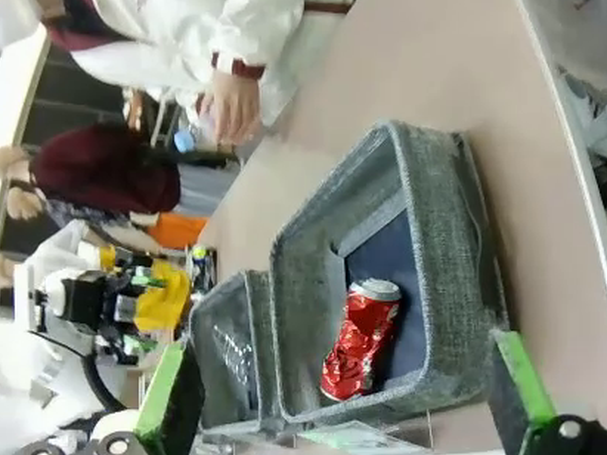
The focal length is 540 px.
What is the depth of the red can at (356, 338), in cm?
52.8
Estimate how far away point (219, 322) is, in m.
0.92
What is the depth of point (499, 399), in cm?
12.7
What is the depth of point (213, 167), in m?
2.62
